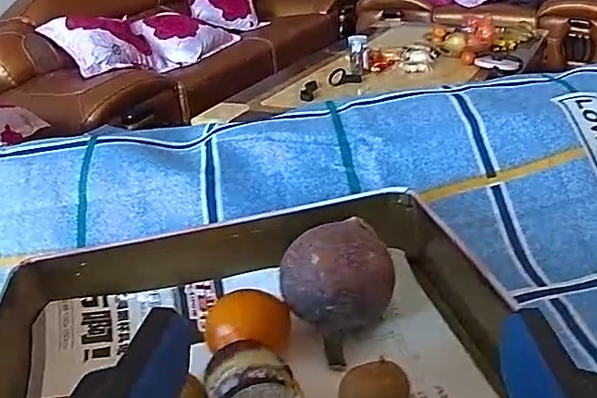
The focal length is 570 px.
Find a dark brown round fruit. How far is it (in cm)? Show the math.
Pixel: (337, 275)
Endpoints: (283, 296), (391, 262)
Apparent size = √((391 − 283)² + (296 − 262)²) = 113 px
Physical size ≈ 4.7 cm
Distance from the camera = focal length × physical size / apparent size = 570 × 4.7 / 113 = 23.7 cm
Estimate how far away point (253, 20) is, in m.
3.012
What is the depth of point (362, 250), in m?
0.232
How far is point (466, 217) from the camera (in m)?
0.303
